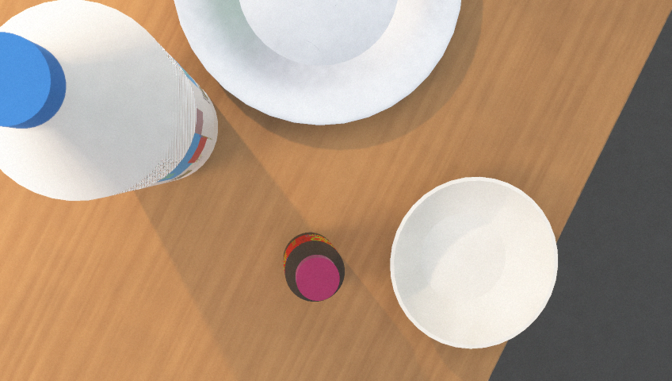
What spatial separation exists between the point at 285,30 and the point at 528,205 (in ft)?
0.788

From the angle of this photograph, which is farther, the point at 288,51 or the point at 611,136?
the point at 611,136

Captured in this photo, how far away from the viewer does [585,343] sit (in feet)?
4.895

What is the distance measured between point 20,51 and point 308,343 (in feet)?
1.246

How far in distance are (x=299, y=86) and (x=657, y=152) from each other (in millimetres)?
1245

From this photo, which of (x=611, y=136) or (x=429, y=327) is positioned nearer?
(x=429, y=327)

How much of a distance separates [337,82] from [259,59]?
65mm

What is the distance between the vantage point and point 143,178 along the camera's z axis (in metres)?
0.297

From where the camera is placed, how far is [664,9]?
55.2 cm

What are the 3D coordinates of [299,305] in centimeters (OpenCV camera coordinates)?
(-3.0, 9.6, 53.2)

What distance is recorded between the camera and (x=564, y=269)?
147.8 centimetres

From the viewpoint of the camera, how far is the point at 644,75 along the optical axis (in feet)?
4.838

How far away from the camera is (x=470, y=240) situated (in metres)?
0.540

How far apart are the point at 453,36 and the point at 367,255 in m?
0.196

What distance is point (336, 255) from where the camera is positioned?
0.465 metres

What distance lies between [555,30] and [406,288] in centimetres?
25.1

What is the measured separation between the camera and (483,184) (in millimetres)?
513

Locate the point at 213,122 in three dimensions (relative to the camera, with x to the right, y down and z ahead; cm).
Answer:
(-9.1, -5.0, 47.5)

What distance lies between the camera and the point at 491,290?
0.544 m

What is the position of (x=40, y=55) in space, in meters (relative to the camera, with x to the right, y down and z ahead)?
(-0.094, -0.043, 0.205)

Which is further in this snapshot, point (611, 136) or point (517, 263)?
point (611, 136)
